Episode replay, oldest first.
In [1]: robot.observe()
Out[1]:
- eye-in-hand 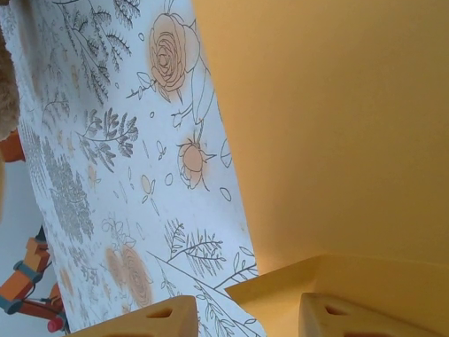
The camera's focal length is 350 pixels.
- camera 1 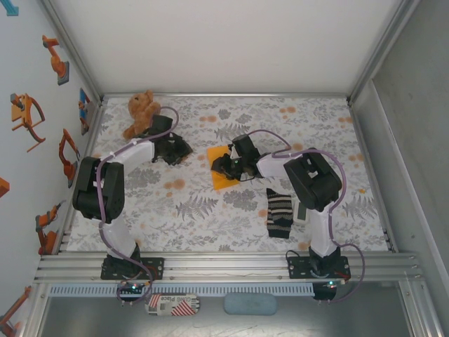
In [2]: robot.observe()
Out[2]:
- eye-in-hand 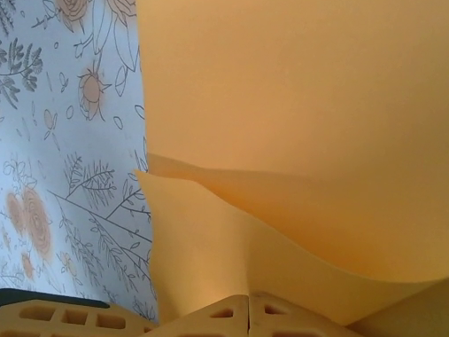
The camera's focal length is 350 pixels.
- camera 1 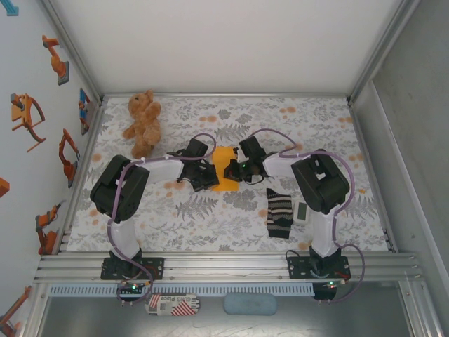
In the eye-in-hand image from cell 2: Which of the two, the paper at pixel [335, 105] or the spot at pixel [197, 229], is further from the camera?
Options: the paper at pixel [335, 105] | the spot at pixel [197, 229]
the spot at pixel [197, 229]
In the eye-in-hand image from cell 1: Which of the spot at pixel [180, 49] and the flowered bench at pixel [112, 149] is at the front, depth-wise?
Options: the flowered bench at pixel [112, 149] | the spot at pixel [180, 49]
the spot at pixel [180, 49]
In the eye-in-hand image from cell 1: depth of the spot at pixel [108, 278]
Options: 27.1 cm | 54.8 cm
27.1 cm
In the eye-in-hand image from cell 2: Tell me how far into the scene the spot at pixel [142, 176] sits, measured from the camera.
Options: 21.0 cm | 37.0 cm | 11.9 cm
11.9 cm
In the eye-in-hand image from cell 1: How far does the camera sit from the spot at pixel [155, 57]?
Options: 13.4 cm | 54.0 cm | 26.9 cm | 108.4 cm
13.4 cm
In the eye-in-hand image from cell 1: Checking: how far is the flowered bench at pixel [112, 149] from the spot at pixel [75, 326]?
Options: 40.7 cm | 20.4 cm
40.7 cm
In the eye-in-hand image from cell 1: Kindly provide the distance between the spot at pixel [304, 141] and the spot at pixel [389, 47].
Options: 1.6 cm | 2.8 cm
2.8 cm
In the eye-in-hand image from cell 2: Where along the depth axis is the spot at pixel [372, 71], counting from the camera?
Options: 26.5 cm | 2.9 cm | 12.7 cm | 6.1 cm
6.1 cm
